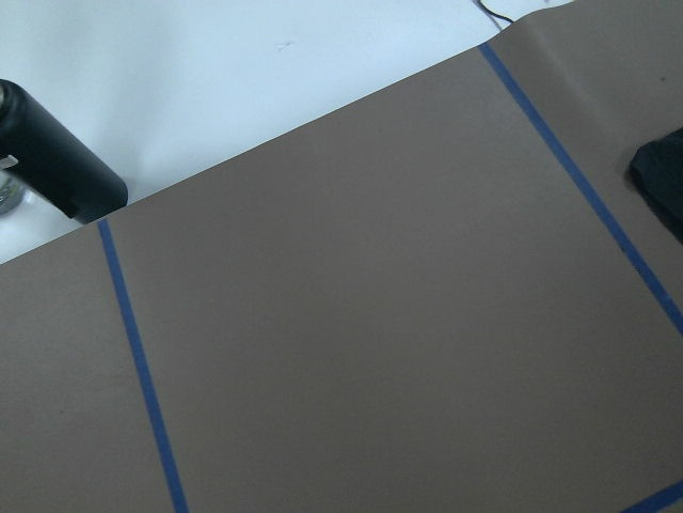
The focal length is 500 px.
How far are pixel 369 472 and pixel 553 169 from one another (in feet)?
0.967

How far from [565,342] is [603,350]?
2.8cm

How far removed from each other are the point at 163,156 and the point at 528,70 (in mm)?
424

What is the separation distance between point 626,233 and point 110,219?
457 mm

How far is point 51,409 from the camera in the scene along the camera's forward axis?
0.414 metres

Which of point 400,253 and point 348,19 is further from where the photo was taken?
point 348,19

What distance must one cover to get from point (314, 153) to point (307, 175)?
24mm

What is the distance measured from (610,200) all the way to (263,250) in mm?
300

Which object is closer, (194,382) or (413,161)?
(194,382)

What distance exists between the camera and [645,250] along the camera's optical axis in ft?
1.312

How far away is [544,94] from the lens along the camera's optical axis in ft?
1.497

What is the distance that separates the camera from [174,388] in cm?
40.9

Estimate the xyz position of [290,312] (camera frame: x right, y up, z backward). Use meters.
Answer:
(-0.043, -0.045, -0.418)

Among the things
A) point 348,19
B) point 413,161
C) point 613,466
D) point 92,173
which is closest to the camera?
point 613,466

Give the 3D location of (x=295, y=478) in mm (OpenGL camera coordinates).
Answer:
(-35, -165, -375)

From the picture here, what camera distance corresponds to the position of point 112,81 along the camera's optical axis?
2.166 ft

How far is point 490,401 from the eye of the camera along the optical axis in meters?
0.377

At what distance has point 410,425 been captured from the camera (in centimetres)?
37.8

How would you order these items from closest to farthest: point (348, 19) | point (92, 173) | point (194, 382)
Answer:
point (194, 382)
point (92, 173)
point (348, 19)

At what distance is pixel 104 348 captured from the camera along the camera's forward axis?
1.399 feet

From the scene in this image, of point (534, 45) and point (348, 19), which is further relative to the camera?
point (348, 19)

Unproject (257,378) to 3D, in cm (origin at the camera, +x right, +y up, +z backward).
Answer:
(-6.8, -9.7, -40.3)

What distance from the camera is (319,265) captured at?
0.429m
